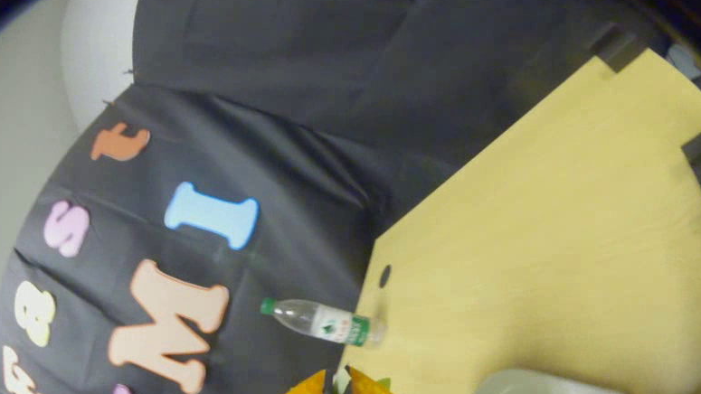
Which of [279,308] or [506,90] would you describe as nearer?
[279,308]

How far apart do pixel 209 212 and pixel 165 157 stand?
343mm

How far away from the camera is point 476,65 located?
0.689m

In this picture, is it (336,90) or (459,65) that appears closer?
(459,65)

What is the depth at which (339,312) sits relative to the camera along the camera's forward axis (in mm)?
445

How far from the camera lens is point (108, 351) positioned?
21.12 inches

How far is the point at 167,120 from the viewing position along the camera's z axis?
1.034 metres

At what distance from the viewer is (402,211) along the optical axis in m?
1.024

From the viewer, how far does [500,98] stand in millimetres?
745

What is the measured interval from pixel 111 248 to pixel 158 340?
38.2cm

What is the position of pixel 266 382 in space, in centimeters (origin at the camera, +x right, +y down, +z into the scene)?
(-23.4, 56.7, 63.0)

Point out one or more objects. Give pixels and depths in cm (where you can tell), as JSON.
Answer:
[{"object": "wooden table", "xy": [571, 228], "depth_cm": 20.5}, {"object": "clear plastic water bottle", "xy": [326, 322]}]

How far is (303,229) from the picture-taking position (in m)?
0.876

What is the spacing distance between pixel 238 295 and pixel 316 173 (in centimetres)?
51.3

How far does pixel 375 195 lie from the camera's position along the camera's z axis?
1.026 m

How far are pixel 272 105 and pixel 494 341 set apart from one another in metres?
1.063

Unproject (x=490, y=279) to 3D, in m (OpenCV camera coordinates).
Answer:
(0.150, 0.093, 0.278)

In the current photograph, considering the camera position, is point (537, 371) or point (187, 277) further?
point (187, 277)
